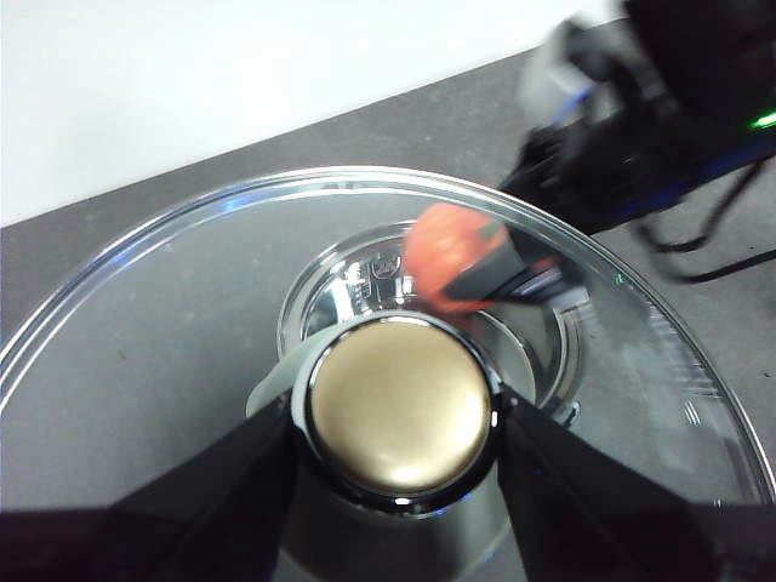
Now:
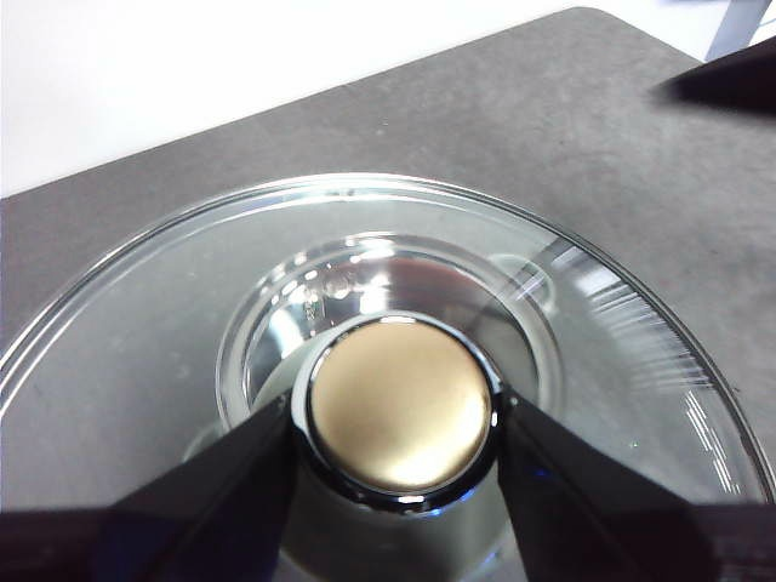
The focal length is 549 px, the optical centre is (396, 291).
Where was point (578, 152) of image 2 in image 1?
hidden
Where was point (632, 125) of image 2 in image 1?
hidden
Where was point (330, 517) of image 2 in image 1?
moved
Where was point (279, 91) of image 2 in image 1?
[336, 102]
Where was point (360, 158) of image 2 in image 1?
[409, 161]
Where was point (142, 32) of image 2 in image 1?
[218, 49]
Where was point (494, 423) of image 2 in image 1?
moved
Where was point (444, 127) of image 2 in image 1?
[489, 133]
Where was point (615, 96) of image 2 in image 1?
hidden
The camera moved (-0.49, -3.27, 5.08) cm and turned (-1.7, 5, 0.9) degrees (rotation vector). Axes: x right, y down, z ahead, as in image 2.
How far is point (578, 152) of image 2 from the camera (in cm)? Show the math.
Match in image 1: hidden, so can't triangulate
Depth ≈ 78.4 cm
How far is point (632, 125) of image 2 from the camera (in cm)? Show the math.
Match in image 1: hidden, so can't triangulate
Depth ≈ 83.0 cm
